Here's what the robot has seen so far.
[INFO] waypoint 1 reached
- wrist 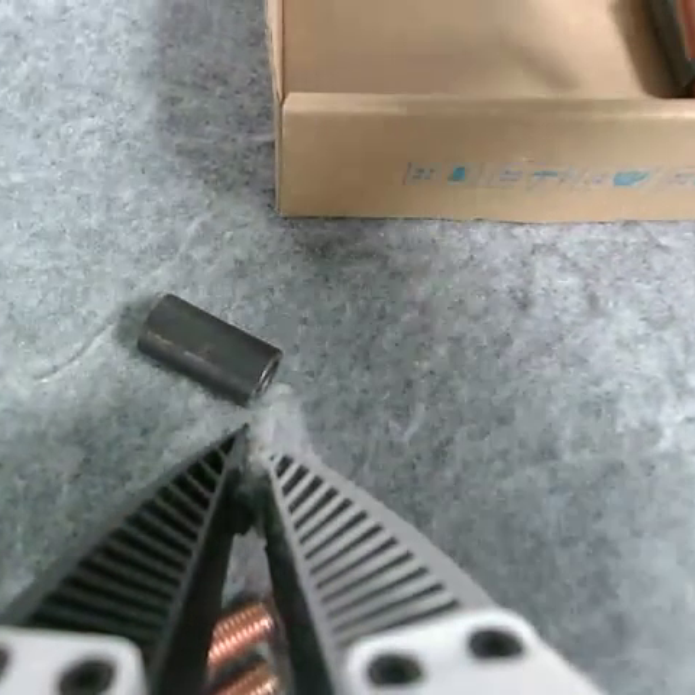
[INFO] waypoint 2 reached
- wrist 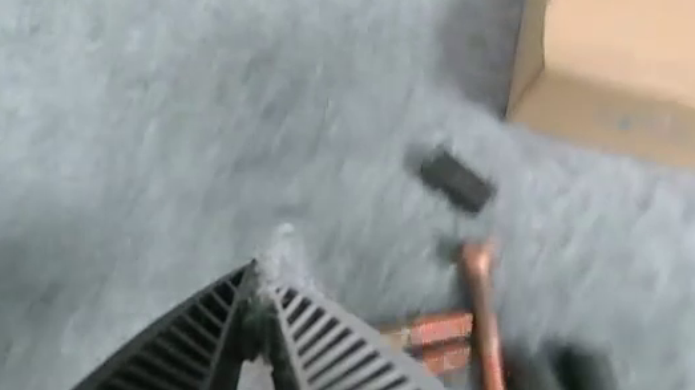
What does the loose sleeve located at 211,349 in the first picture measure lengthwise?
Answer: 4 centimetres.
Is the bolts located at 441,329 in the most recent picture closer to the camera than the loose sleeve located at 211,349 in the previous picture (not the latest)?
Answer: No.
